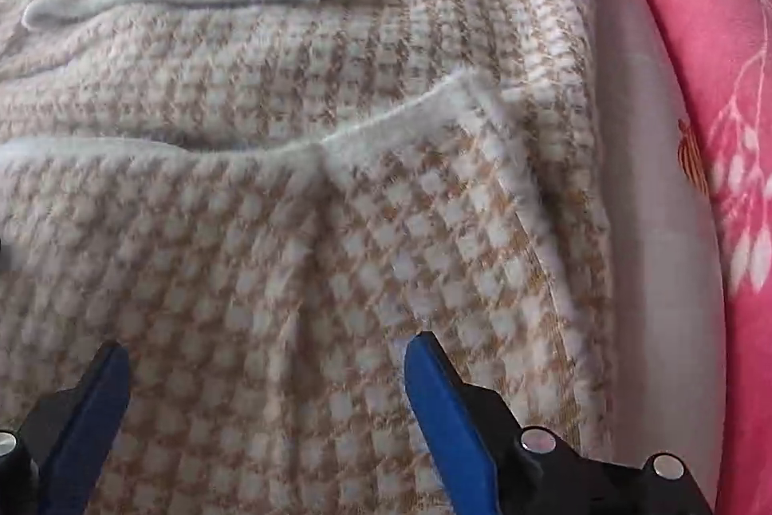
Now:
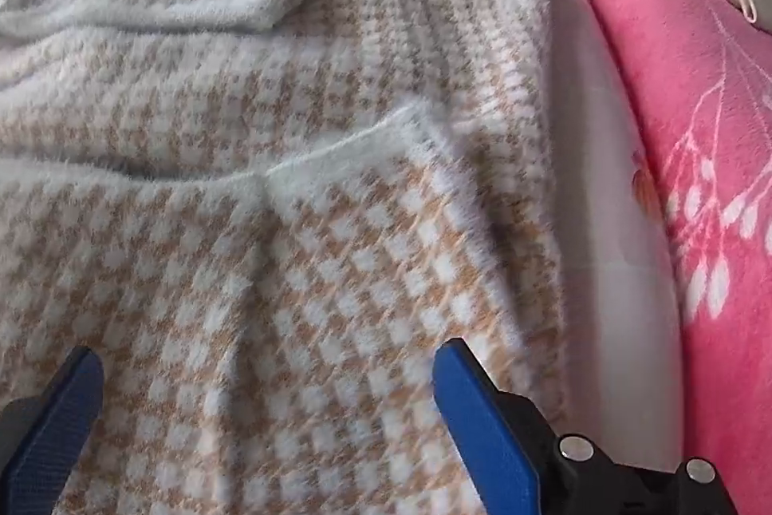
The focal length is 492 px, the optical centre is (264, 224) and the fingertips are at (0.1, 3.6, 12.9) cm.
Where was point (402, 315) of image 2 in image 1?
[456, 279]
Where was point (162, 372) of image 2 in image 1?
[226, 338]
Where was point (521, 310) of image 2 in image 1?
[571, 277]
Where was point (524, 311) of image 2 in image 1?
[573, 278]
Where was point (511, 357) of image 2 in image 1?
[562, 321]
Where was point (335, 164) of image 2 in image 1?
[388, 133]
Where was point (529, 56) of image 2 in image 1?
[574, 23]
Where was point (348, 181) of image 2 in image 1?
[401, 149]
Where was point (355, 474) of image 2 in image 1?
[409, 435]
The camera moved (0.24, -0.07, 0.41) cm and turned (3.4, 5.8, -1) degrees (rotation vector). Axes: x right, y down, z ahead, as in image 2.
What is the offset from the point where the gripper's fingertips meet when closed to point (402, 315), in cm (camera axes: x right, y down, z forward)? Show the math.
Same point in image 1: (456, 279)
Lens distortion: small
With the camera's turn undone = (456, 279) rotated by (-3.4, -5.8, 1) degrees = (401, 309)
Disparity in y = 309 - 315 = -6 px, too small to triangulate
Depth by eye: about 15.0 cm
Right of the camera: about 4.4 cm
Down from the camera: about 2.9 cm
From the fingertips = (right, down, depth) - fingertips = (4.4, 2.9, 15.0) - (0.1, 3.6, 12.9) = (4.3, -0.7, 2.1) cm
Is that point where the fingertips would close? no
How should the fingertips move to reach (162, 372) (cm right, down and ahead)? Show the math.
Same point in image 1: (226, 338)
Lens distortion: small
With the camera's turn undone = (226, 338) rotated by (-3.4, -5.8, 1) degrees = (172, 370)
Disparity in x = 172 - 162 = 10 px
Pixels from centre = 172 - 264 = -92 px
Depth = (focal length * move right - pixels from centre * move ahead) / disparity = (492 * 0.24 - (-92) * 0.41) / 10 = (118.08 - (-37.72)) / 10 = 155.8 / 10 = 15.6 cm
Right of the camera: about -3.4 cm
Down from the camera: about 4.9 cm
From the fingertips = (right, down, depth) - fingertips = (-3.4, 4.9, 15.6) - (0.1, 3.6, 12.9) = (-3.5, 1.3, 2.7) cm
Is that point where the fingertips would close? no
